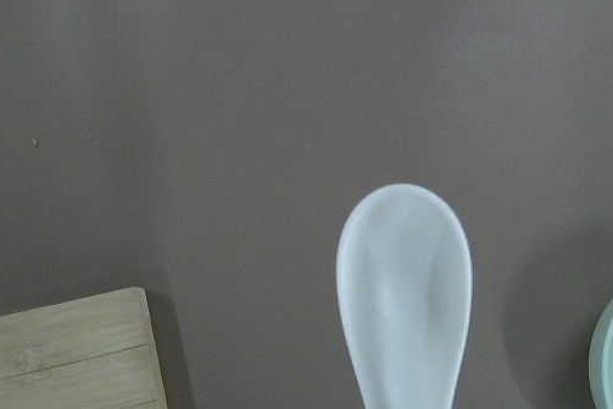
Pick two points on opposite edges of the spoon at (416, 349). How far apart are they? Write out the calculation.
Physical span ≈ 3.4 cm
Edge pixels: (348, 349), (463, 349)
Apparent span = 463 - 348 = 115 px
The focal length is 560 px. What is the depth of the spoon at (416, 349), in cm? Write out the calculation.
Depth = focal length × physical span / apparent span = 560 × 3.4 / 115 = 16.6 cm
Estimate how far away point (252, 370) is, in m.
0.33
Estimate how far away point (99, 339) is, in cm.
31.0
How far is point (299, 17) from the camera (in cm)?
36.8
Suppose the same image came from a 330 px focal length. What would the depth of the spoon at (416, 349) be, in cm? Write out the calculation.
Depth = focal length × physical span / apparent span = 330 × 3.4 / 115 = 9.8 cm
